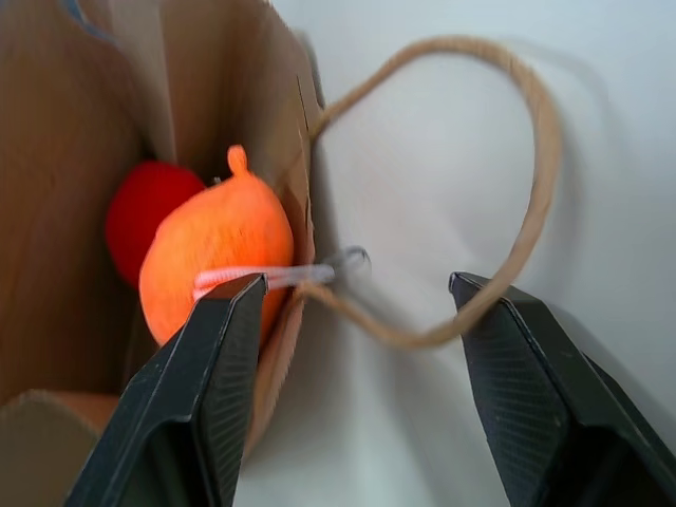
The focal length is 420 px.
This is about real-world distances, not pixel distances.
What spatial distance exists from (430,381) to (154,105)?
0.155m

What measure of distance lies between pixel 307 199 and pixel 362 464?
0.094 m

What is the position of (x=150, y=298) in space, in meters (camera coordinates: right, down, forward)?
(-0.058, 0.015, 0.134)

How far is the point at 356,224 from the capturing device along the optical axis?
15.0cm

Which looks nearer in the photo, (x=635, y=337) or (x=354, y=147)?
(x=635, y=337)

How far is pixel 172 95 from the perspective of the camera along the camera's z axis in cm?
17.0

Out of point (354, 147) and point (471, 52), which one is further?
point (354, 147)

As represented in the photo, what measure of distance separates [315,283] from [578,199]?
0.080 metres

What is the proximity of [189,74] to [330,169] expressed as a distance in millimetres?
69

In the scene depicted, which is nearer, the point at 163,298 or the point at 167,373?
the point at 167,373

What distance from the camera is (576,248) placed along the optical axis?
0.084 m

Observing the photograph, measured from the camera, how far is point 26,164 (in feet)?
0.525

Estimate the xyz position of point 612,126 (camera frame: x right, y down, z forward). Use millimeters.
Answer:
(55, -25, 82)

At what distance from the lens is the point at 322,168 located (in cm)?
17.6

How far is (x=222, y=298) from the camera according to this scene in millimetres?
79

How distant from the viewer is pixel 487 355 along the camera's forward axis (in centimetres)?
7.9

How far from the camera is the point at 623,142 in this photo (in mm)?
81
